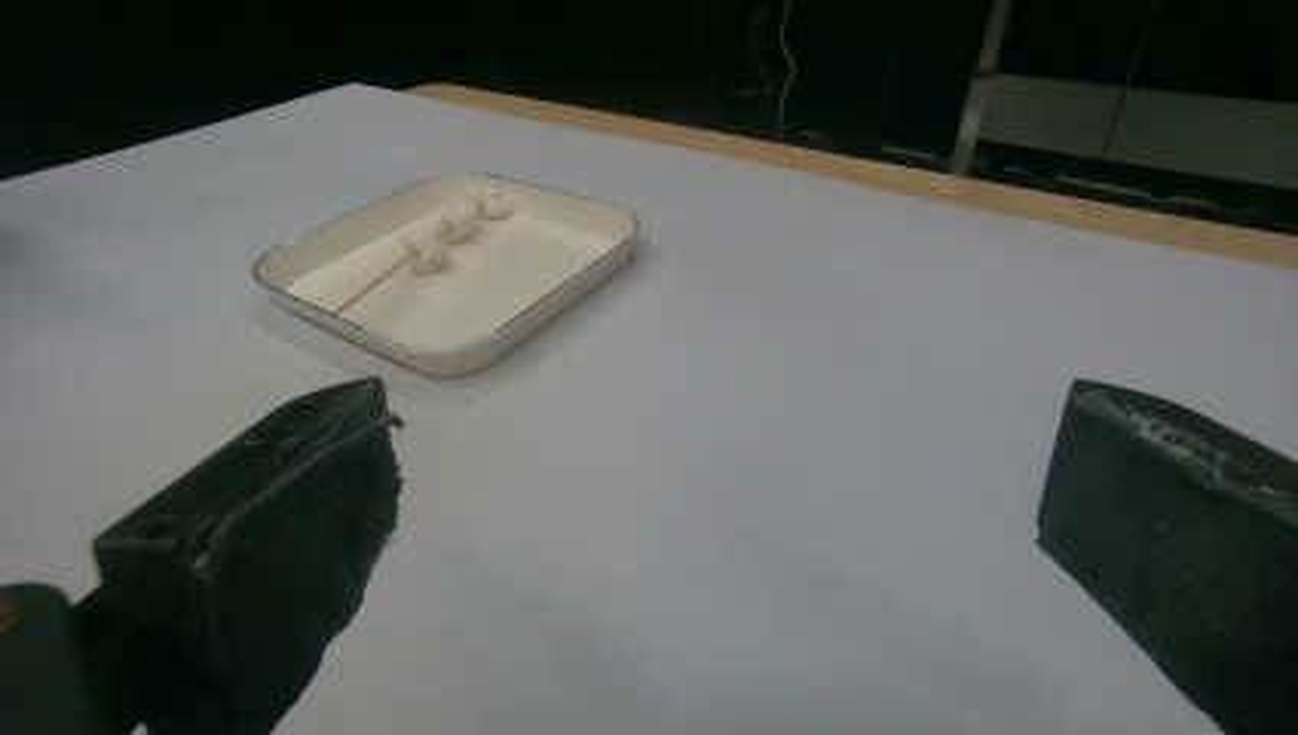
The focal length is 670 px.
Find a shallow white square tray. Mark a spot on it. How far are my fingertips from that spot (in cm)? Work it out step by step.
Where the fingertips would meet: pixel (700, 406), depth ~ 11.2 cm
Shallow white square tray: pixel (445, 320), depth ~ 30.5 cm
Forward = object depth - fingertip depth = 30.5 - 11.2 = 19.3 cm
Right of the fingertips ~ -10.2 cm
Down from the fingertips ~ -2.8 cm
Total distance = sqrt(forward**2 + right**2 + down**2) = sqrt(19.3**2 + (-10.2)**2 + (-2.8)**2) = 22.0 cm
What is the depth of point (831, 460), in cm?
23.0
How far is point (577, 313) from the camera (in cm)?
30.8
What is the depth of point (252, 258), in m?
0.362
